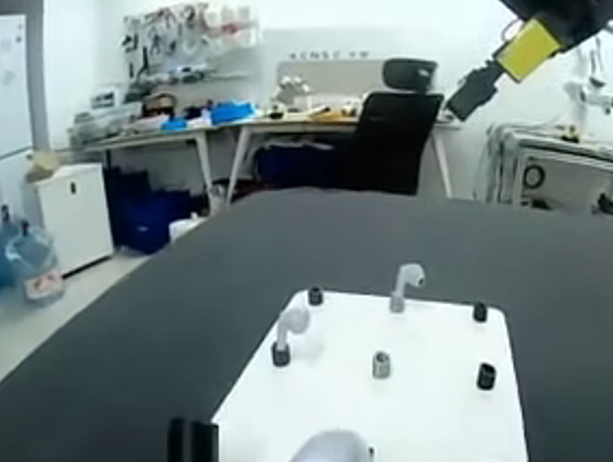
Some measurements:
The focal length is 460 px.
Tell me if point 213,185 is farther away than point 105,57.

no

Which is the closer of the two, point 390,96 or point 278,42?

point 390,96

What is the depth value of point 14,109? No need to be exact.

279cm

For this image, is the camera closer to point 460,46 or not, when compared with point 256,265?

no

